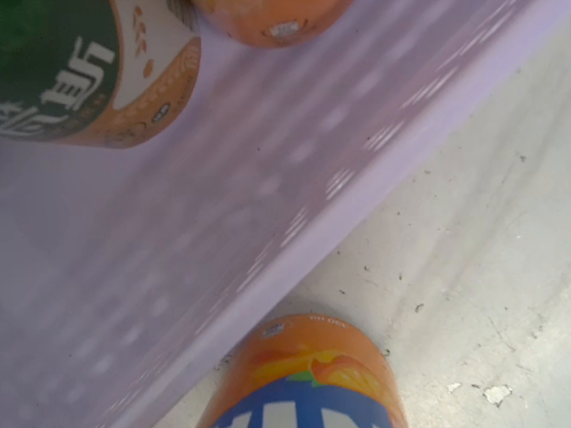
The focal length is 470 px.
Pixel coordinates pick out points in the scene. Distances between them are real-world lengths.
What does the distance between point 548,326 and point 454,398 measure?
40 mm

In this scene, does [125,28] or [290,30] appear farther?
[290,30]

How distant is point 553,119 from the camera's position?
0.526 feet

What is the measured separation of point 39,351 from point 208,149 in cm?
10.5

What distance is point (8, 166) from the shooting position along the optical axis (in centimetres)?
17.8

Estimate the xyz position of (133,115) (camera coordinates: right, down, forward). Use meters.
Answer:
(-0.042, -0.025, 0.130)

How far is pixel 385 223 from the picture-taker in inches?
6.67

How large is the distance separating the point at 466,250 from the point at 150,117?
0.372ft

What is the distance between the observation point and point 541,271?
167 millimetres

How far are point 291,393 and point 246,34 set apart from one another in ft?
0.313

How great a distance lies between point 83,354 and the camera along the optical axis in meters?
0.185

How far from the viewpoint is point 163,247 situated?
0.176 meters

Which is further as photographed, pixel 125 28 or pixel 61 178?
pixel 61 178

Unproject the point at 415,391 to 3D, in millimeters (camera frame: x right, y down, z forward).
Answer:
(48, 62, 176)

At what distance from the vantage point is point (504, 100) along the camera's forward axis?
16.1cm

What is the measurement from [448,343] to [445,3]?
0.108 meters

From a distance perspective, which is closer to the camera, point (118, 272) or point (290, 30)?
point (290, 30)

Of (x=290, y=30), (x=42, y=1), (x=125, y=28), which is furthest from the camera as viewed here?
(x=290, y=30)

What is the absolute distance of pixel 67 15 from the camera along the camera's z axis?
0.082 metres

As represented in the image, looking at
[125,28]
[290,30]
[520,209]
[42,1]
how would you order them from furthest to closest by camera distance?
[520,209], [290,30], [125,28], [42,1]

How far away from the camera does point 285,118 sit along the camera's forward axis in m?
0.167

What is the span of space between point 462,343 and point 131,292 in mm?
124

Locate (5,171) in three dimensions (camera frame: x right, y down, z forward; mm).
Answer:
(-108, -15, 178)
